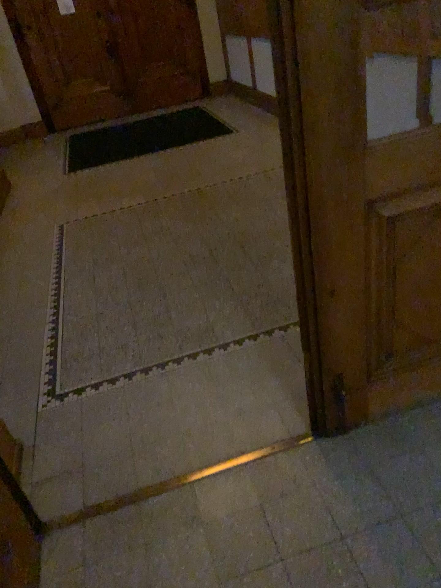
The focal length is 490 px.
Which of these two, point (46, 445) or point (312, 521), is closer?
point (312, 521)

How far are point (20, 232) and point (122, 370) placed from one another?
2403 mm

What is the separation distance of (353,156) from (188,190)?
10.4ft

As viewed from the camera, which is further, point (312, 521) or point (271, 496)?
point (271, 496)

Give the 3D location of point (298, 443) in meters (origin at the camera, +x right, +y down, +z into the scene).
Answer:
(0.30, 0.58, 1.82)

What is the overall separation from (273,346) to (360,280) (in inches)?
35.2

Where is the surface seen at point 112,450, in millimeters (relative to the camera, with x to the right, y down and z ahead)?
(-428, 652, 1950)

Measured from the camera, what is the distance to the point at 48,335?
2.75m

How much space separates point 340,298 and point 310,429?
24.1 inches

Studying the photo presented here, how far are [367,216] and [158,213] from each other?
283 cm

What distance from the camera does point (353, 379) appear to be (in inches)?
68.2

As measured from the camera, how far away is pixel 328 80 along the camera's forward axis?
1187 mm

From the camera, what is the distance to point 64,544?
1.63 metres

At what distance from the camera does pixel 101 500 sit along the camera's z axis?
1753 mm

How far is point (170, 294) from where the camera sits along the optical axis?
9.51 feet

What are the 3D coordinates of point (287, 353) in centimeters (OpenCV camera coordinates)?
(32, 31, 228)

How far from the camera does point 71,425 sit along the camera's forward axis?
212 cm

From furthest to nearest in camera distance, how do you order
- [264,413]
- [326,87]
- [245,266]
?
[245,266] > [264,413] > [326,87]

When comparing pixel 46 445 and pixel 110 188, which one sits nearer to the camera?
pixel 46 445

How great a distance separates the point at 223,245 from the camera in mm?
3328

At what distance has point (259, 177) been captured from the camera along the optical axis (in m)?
4.33

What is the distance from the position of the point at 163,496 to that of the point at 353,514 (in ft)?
2.14

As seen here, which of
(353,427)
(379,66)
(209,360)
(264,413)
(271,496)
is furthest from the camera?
(379,66)
